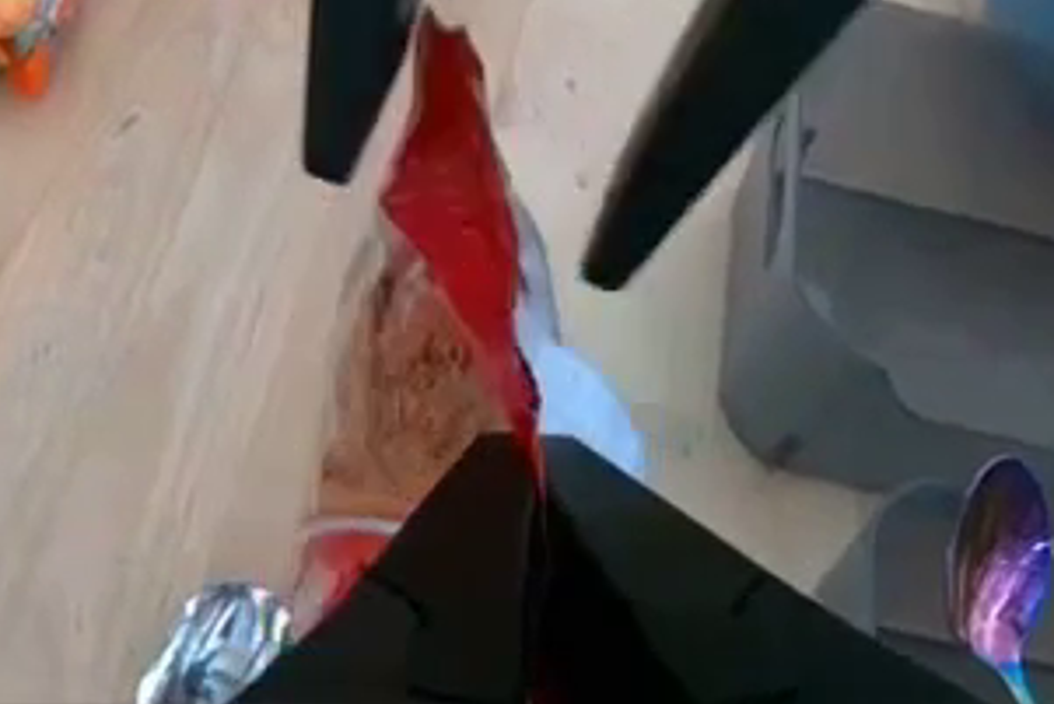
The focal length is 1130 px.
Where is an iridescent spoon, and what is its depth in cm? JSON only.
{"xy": [1003, 541], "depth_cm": 27.8}
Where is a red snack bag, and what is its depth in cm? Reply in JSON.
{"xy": [432, 376], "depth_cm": 11.7}
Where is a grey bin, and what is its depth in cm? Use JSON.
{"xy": [992, 278], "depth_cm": 40.8}
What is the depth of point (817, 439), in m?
0.336
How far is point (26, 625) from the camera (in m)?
0.304
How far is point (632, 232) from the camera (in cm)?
10.6
